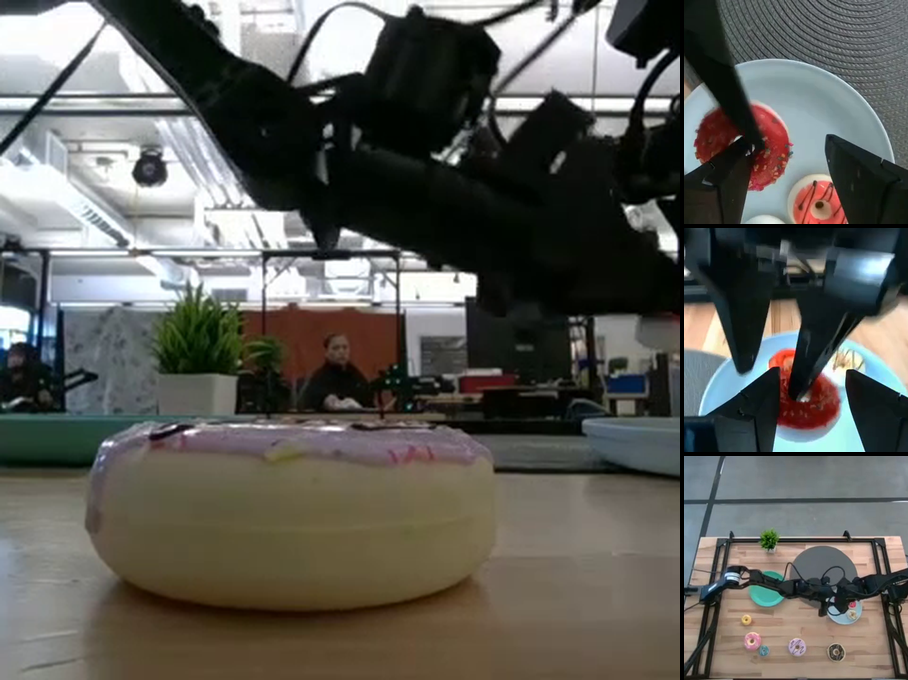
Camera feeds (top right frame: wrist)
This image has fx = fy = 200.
<question>The red donut at [774, 140] or the striped red-and-white donut at [817, 199], farther from camera?</question>
<answer>Looks like the striped red-and-white donut.</answer>
<question>The spot at [709, 44] or the spot at [829, 204], farther from camera?</question>
<answer>Looks like the spot at [829, 204].</answer>
<question>Camera-to-spot at [886, 90] range, in mm? Roughly is fine.</question>
<answer>Roughly 183 mm from the viewpoint.</answer>
<question>Looking at this photo, what's the depth of the light-blue plate at [825, 99], in mm? Roughly is fine.</question>
<answer>Roughly 171 mm.</answer>
<question>distance from camera to the spot at [885, 148], in mm? Roughly is fine.</question>
<answer>Maybe 171 mm.</answer>
<question>Depth estimate for the spot at [736, 44], please. I need it in mm. Roughly is fine.</question>
<answer>Estimated at 176 mm.</answer>
<question>What distance is there between the striped red-and-white donut at [817, 199] and the light-blue plate at [825, 99], in mm? Roughly is fine.</question>
<answer>Just about 79 mm.</answer>
<question>In this image, is the spot at [691, 84] over 90 mm away from the camera?</question>
<answer>Yes</answer>
